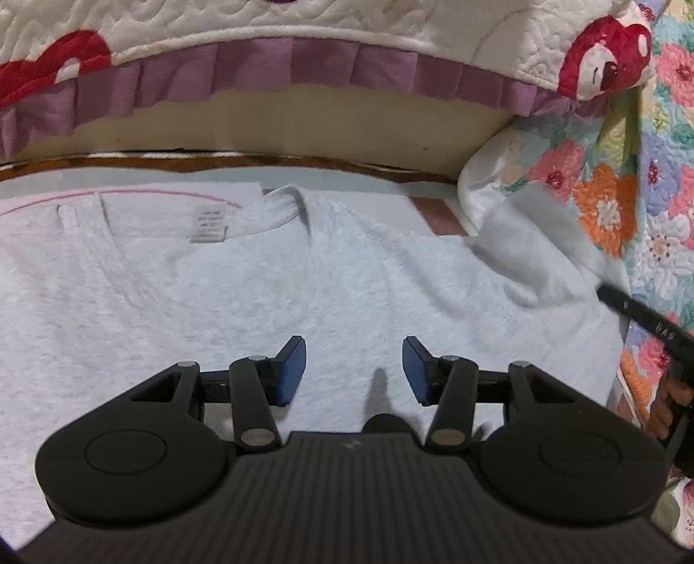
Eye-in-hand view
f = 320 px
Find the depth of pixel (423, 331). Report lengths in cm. 25.1 cm
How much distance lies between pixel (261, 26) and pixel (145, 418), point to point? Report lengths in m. 0.260 m
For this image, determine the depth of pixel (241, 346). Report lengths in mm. 179 mm
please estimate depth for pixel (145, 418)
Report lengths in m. 0.059 m
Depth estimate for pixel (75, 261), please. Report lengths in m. 0.149 m
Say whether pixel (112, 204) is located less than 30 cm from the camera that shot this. yes
